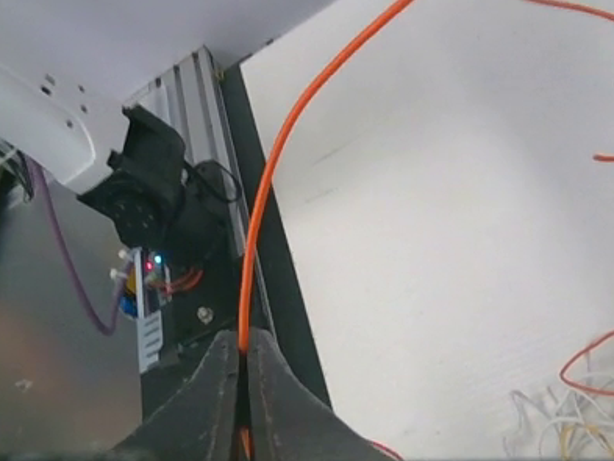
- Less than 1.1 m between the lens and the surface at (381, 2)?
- Yep.
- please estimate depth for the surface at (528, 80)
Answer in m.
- 0.497 m.
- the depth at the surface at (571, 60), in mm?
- 488 mm.
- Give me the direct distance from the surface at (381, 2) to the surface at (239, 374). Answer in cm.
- 59.7 cm.
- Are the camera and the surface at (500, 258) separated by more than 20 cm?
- Yep.
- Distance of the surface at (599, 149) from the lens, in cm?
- 43.5 cm.
